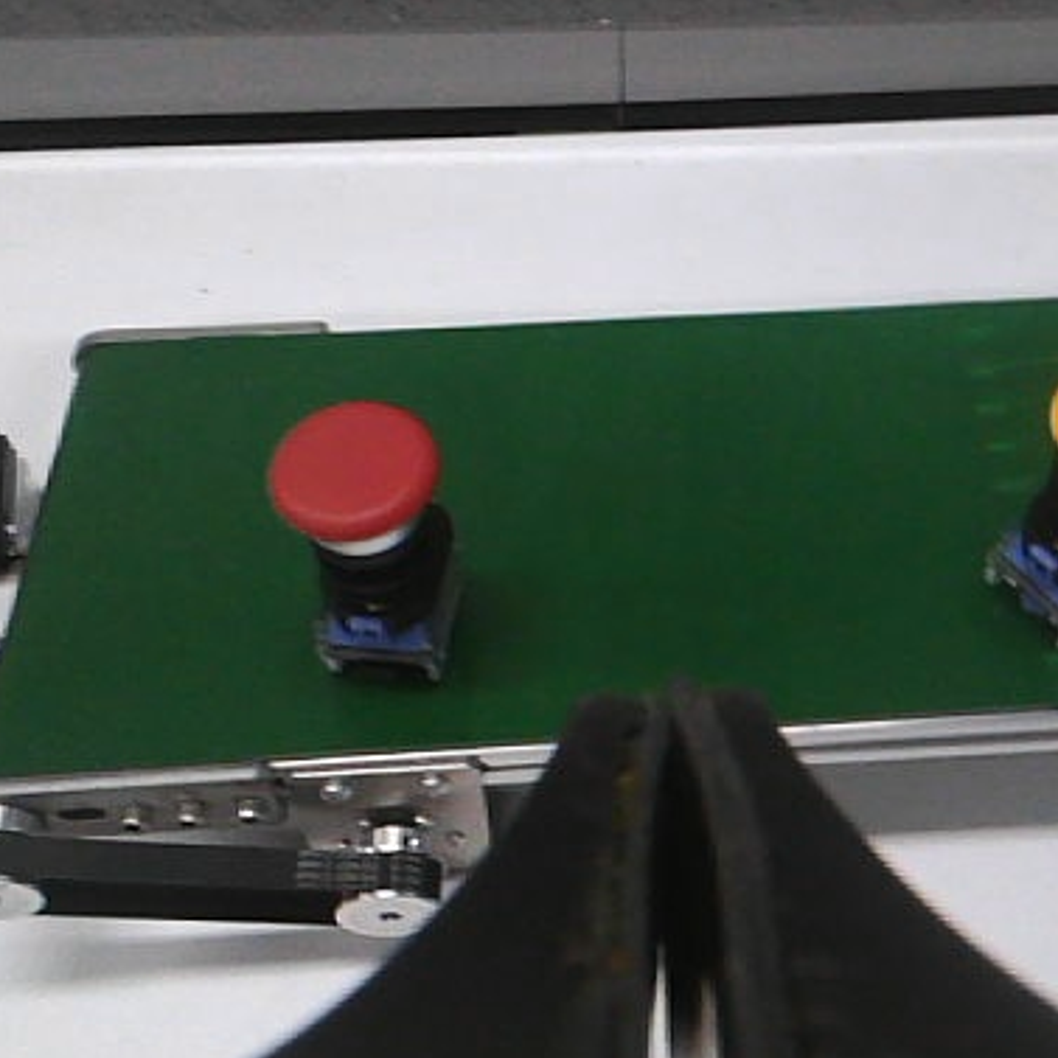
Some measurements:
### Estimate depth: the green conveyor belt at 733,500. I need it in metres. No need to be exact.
0.39 m

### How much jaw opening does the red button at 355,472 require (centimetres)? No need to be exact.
4 cm

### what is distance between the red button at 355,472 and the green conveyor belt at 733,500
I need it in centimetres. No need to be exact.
12 cm

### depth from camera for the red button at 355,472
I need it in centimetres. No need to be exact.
32 cm

